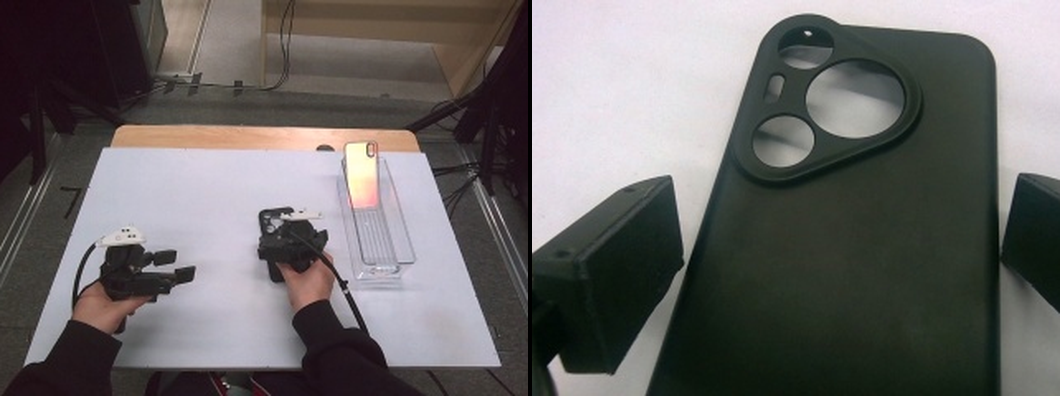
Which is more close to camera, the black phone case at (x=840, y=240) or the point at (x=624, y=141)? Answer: The black phone case at (x=840, y=240)
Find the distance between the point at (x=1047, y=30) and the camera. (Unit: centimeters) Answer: 11.8 cm
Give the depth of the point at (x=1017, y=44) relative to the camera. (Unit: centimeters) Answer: 11.7 cm
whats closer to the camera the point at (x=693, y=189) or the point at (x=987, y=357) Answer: The point at (x=987, y=357)
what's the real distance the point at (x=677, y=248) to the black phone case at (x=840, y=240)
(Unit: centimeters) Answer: 4.0 cm
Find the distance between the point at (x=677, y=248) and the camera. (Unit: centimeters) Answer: 8.9 cm
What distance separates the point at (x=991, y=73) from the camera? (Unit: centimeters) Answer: 10.3 cm
